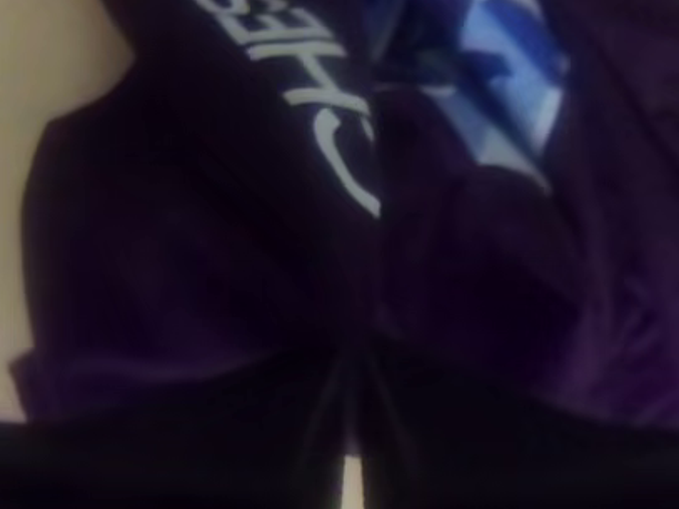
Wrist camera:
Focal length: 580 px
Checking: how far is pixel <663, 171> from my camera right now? approximately 0.228 meters
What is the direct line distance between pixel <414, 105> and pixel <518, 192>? approximately 0.049 meters
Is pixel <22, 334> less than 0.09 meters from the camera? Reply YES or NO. NO
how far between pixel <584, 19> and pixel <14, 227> approximately 0.274 meters
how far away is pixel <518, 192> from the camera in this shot approximately 0.199 meters
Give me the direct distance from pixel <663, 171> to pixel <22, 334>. approximately 0.291 meters
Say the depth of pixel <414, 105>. approximately 0.199 meters
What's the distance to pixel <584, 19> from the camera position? approximately 0.228 meters
